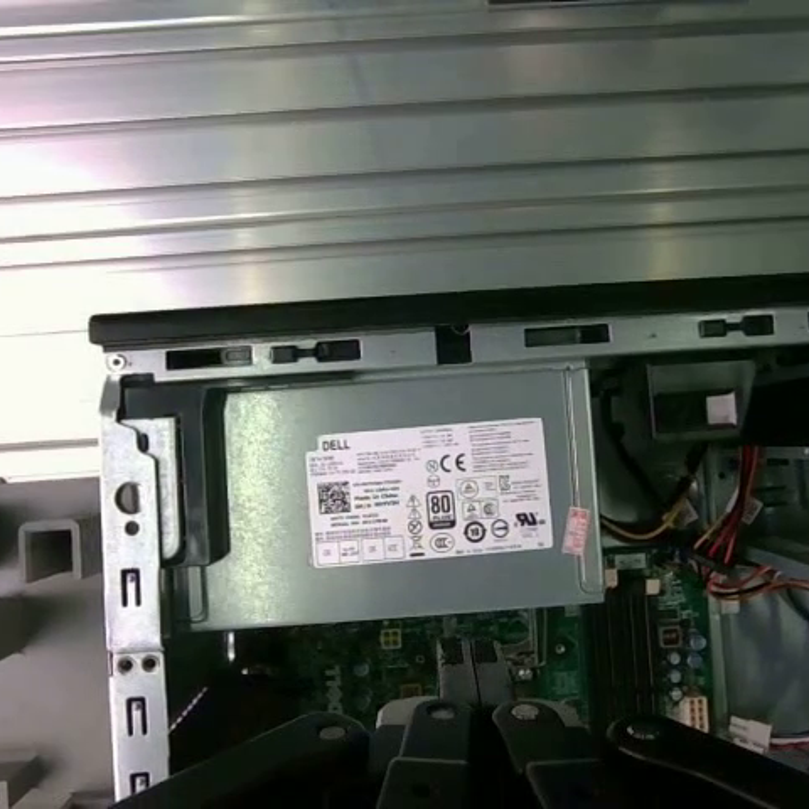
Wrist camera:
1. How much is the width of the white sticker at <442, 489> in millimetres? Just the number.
42
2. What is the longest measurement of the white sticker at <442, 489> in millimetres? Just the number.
77
